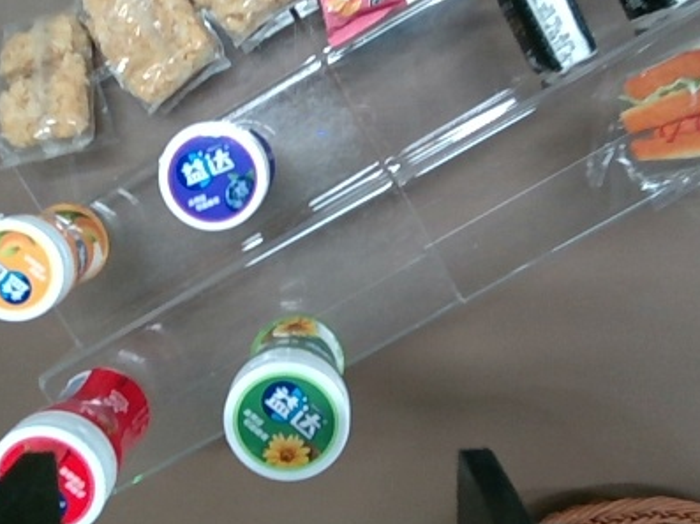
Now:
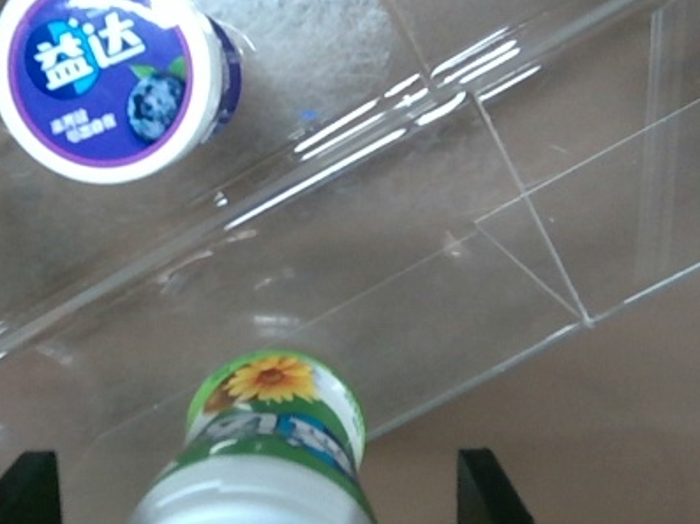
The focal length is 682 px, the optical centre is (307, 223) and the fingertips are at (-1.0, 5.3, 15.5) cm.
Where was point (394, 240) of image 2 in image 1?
[359, 259]
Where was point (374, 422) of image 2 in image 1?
[349, 356]
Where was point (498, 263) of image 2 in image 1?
[414, 268]
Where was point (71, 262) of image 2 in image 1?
[173, 272]
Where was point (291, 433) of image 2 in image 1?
[306, 345]
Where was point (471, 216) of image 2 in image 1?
[398, 244]
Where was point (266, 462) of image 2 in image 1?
[297, 349]
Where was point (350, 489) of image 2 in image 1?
[333, 366]
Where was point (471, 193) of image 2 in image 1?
[397, 234]
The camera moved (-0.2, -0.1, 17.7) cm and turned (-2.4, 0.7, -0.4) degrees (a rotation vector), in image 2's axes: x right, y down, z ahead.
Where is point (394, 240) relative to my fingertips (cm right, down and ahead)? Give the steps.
Match in image 1: (359, 259)
Lens distortion: small
Without the rotation = (359, 259) rotated by (2.4, -0.7, 0.4) degrees = (350, 231)
Shift in x = 350 - 394 = -44 px
Pixels from centre = 350 - 307 = 43 px
Depth = (focal length × move right - pixels from centre × move ahead) / shift = (682 × (-0.2) - 43 × 17.7) / (-44) = (-136.4 - 761.1) / (-44) = -897.5 / (-44) = 20.4 cm
Right of the camera = (x - centre x) × depth / focal length = (394 - 307) × 20.4 / 682 = 2.6 cm
Down from the camera = (y - centre y) × depth / focal length = (240 - 223) × 20.4 / 682 = 0.5 cm
Offset = (right, down, depth) - fingertips = (2.6, 0.5, 20.4) - (-1.0, 5.3, 15.5) = (3.6, -4.8, 4.9) cm
Between the fingers? no
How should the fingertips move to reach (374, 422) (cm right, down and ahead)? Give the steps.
Match in image 1: (349, 356)
Lens distortion: small
Without the rotation = (349, 356) rotated by (2.4, -0.7, 0.4) degrees = (340, 327)
Shift in y = 327 - 422 = -95 px
Pixels from centre = 327 - 223 = 104 px
Depth = (focal length × move down - pixels from centre × move ahead) / shift = (682 × (-0.1) - 104 × 17.7) / (-95) = (-68.2 - 1840.8) / (-95) = -1909 / (-95) = 20.1 cm
Right of the camera = (x - centre x) × depth / focal length = (374 - 307) × 20.1 / 682 = 2.0 cm
Down from the camera = (y - centre y) × depth / focal length = (422 - 223) × 20.1 / 682 = 5.9 cm
Offset = (right, down, depth) - fingertips = (2.0, 5.9, 20.1) - (-1.0, 5.3, 15.5) = (3.0, 0.6, 4.6) cm
Between the fingers? no
